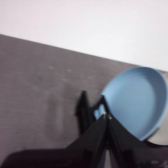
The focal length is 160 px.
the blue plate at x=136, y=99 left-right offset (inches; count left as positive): -3
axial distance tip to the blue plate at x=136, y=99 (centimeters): 25
